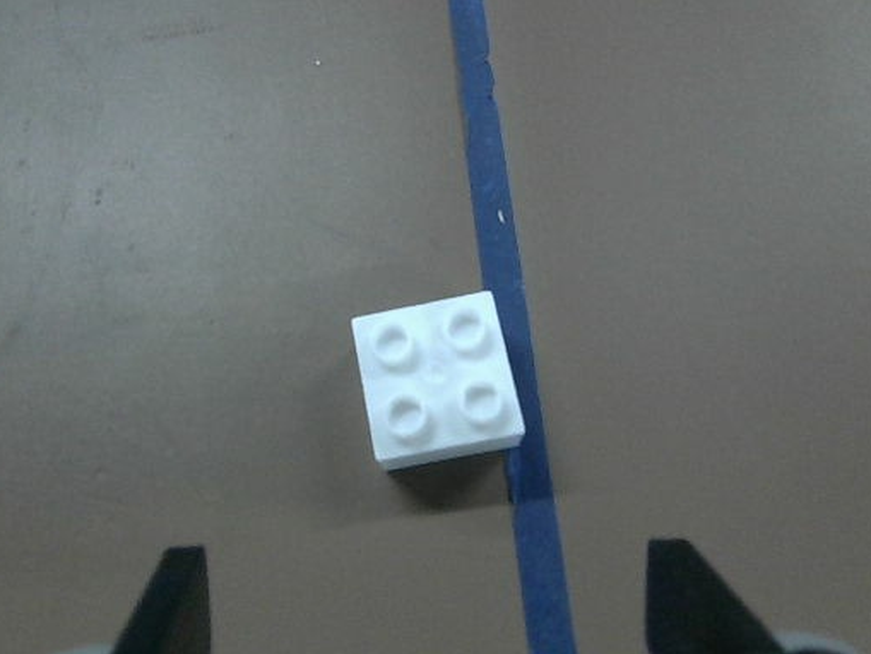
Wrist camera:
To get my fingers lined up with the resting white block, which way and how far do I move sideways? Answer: 0.3 centimetres right
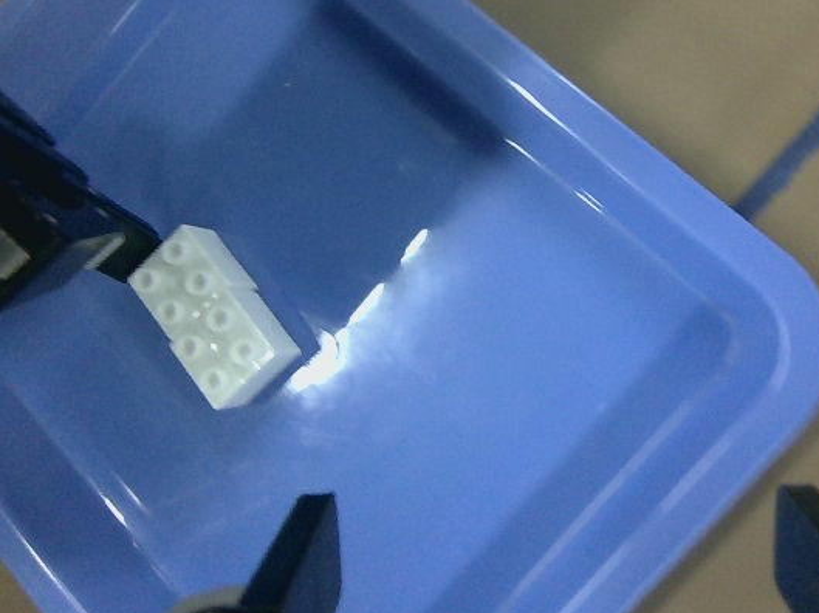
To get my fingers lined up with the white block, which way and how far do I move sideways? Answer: 12.4 centimetres left
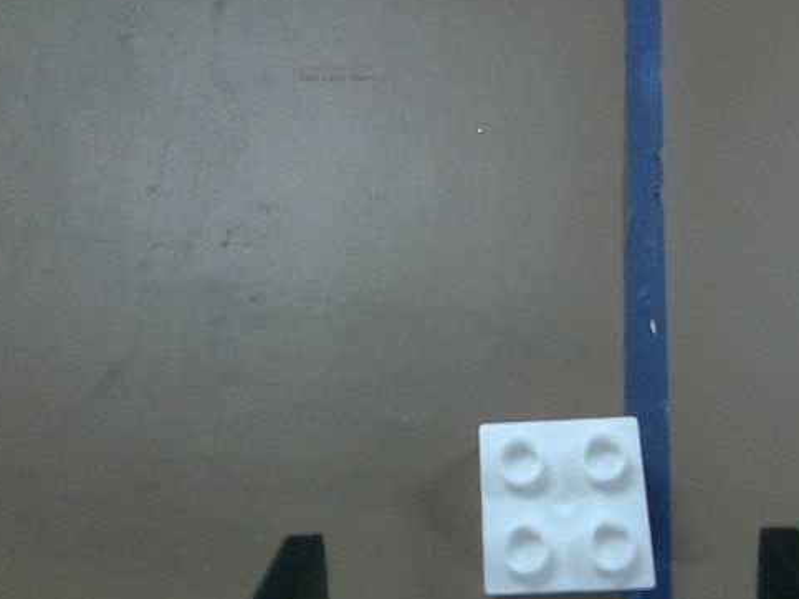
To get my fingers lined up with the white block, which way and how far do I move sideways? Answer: 0.4 centimetres right
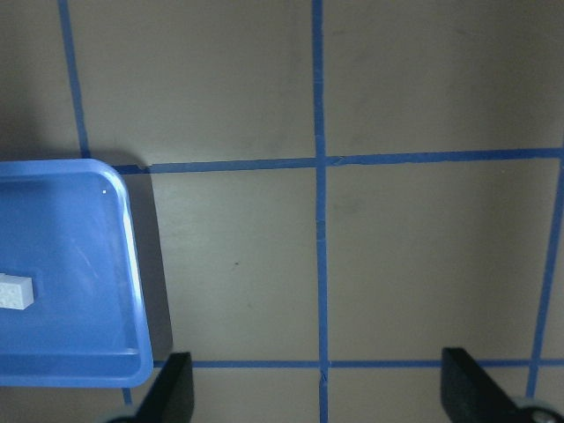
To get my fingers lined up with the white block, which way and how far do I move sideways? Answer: 31.1 centimetres left
